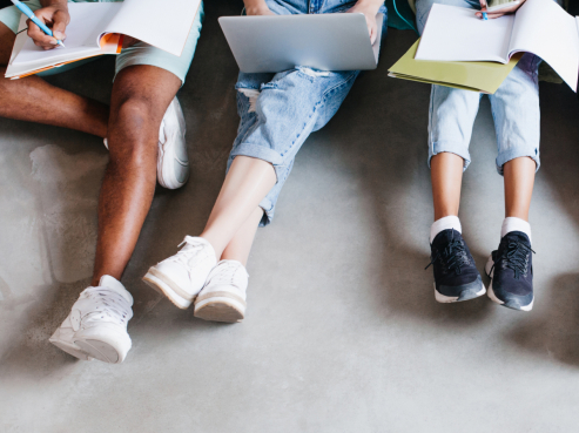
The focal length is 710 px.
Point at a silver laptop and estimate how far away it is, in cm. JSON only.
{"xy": [302, 41], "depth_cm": 152.9}
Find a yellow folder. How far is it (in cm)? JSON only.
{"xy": [453, 72], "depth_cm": 146.5}
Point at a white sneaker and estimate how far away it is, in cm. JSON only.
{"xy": [173, 148], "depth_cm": 163.4}
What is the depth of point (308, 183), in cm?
167.8
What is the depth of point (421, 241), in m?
1.569
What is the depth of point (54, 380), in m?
1.401
